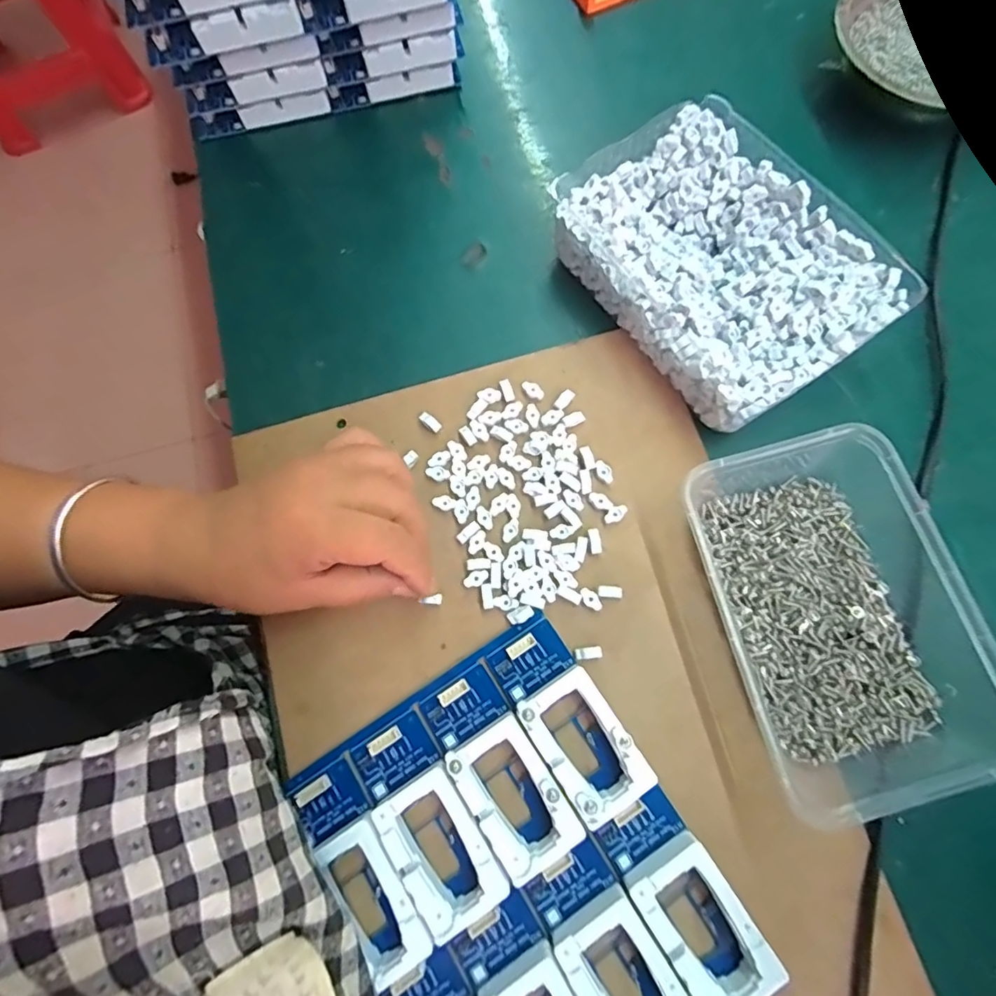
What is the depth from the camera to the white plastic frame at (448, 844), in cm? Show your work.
Edges: (398, 791), (476, 923)
Actual size parallel to the image plane ≈ 7.2 cm
Apparent size = √((476 - 398)² + (923 - 791)²) = 153 px
Focal length ≈ 540 px
Depth = focal length · actual size / apparent size = 540 · 7.2 / 153 = 25.4 cm
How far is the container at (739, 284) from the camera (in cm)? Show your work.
Edges: (625, 137), (829, 370)
Actual size parallel to the image plane ≈ 18.1 cm
Apparent size = √((829 - 625)² + (370 - 137)²) = 310 px
Depth = focal length · actual size / apparent size = 540 · 18.1 / 310 = 31.5 cm
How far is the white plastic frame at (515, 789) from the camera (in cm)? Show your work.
Edges: (475, 737), (554, 864)
Actual size parallel to the image plane ≈ 7.1 cm
Apparent size = √((554 - 475)² + (864 - 737)²) = 150 px
Depth = focal length · actual size / apparent size = 540 · 7.1 / 150 = 25.6 cm
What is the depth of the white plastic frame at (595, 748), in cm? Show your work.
Edges: (547, 684), (627, 810)
Actual size parallel to the image plane ≈ 7.2 cm
Apparent size = √((627 - 547)² + (810 - 684)²) = 149 px
Depth = focal length · actual size / apparent size = 540 · 7.2 / 149 = 26.1 cm
